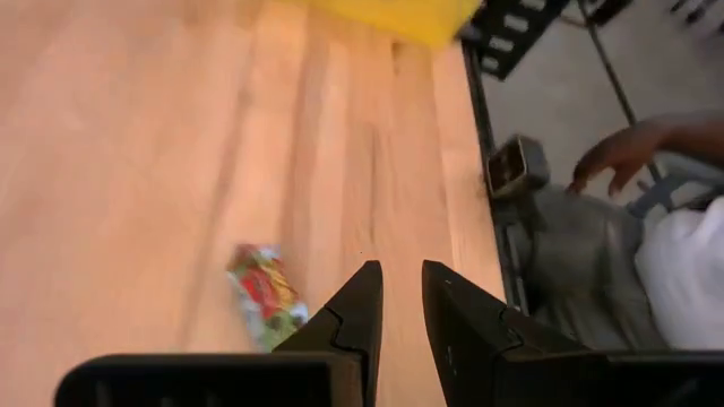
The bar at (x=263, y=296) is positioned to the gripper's left.
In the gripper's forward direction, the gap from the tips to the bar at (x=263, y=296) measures 9.4 centimetres.
